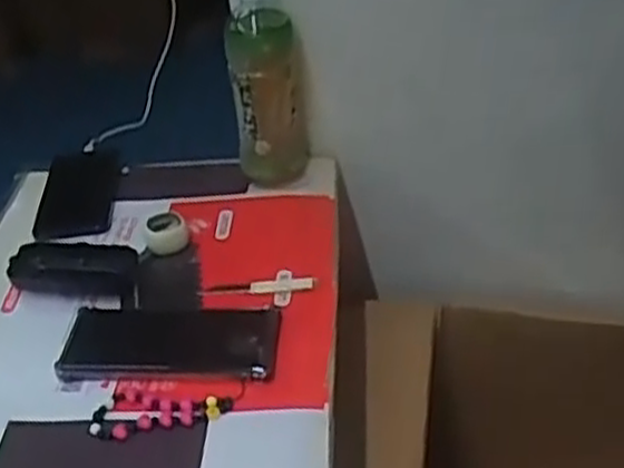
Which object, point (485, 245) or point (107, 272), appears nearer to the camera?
point (107, 272)

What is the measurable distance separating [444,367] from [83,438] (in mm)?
420

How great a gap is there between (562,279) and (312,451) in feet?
2.297

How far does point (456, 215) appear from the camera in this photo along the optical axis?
1064mm

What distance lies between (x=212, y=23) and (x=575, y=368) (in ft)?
1.624

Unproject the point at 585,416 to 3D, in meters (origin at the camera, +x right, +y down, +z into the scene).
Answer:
(0.285, 0.190, 0.931)

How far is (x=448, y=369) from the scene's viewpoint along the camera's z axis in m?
0.901

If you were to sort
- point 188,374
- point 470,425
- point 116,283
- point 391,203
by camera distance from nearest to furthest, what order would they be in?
point 188,374 → point 116,283 → point 470,425 → point 391,203

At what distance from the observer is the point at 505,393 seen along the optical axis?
923mm

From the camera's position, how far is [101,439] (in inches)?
23.50

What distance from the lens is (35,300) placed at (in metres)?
0.721

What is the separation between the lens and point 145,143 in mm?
1114

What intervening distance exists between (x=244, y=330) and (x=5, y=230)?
0.898ft

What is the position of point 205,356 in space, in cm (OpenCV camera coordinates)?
(-8.1, 9.3, 65.8)

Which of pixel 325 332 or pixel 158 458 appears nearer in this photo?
pixel 158 458

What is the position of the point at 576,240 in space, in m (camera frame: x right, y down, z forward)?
(0.336, 0.008, 1.131)

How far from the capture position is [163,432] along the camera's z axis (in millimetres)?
597

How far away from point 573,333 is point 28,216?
54.0 centimetres

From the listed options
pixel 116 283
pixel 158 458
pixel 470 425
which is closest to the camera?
pixel 158 458

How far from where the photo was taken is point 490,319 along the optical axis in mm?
856

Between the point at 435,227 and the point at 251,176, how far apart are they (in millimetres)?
322

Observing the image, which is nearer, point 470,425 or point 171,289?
point 171,289

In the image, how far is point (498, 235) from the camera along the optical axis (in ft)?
3.583
